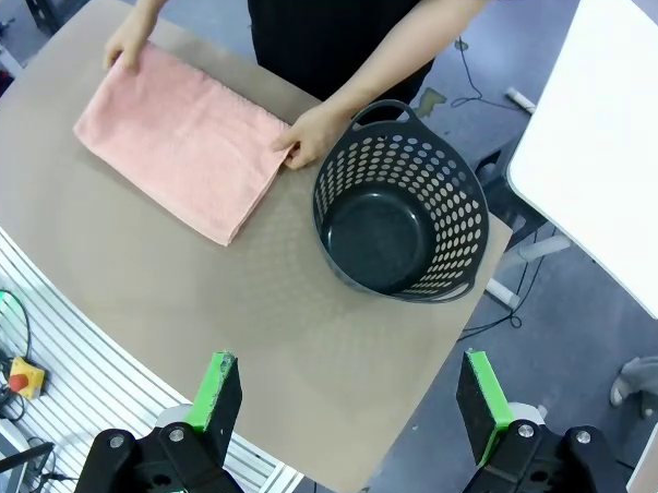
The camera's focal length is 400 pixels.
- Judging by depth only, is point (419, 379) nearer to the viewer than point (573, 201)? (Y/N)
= Y
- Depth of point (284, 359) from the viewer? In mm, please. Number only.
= 649
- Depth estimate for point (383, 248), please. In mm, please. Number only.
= 701
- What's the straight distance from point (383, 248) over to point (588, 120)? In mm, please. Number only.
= 670
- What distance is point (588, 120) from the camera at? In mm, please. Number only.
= 826
